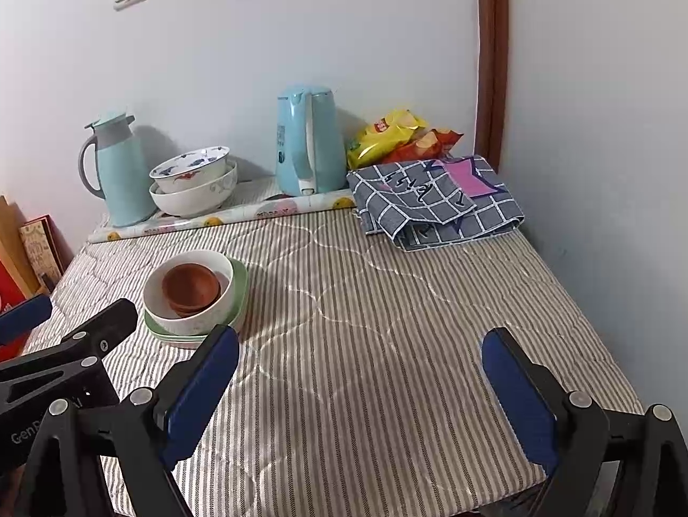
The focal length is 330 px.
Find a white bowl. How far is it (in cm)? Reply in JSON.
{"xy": [201, 322], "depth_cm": 32.3}
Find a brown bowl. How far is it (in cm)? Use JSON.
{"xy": [190, 286], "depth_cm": 36.9}
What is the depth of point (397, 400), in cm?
30.6
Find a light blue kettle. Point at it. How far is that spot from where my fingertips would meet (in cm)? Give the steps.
Where the fingertips would meet: pixel (363, 330), depth ≈ 12.9 cm
Light blue kettle: pixel (311, 151), depth ≈ 57.9 cm
Ahead = object depth - fingertip depth = 57.9 - 12.9 = 45.0 cm
Right of the fingertips ≈ -9.2 cm
Down from the fingertips ≈ -19.6 cm
Straight-line distance = √(ahead² + right² + down²) = √(45.0² + (-9.2)² + (-19.6)²) = 49.9 cm
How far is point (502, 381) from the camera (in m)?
0.094
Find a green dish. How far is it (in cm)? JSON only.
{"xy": [240, 315], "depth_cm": 36.6}
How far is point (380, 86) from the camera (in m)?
0.687
